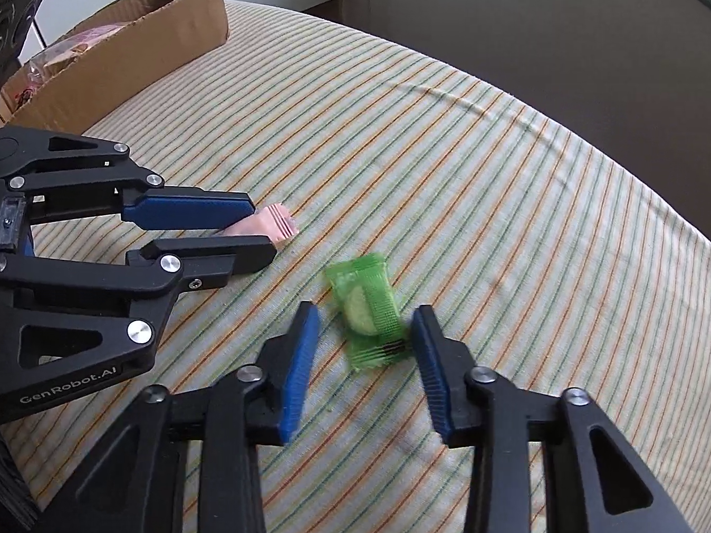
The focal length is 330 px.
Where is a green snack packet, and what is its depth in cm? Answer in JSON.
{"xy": [361, 287], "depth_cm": 12.6}
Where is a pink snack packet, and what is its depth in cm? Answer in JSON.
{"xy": [273, 222], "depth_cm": 14.0}
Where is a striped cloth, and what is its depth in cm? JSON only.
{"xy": [545, 258], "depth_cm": 14.0}
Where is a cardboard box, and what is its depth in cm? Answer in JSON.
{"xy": [176, 15], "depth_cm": 18.0}
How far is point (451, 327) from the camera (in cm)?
12.5
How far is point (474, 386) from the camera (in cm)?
7.3
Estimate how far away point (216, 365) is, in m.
0.112
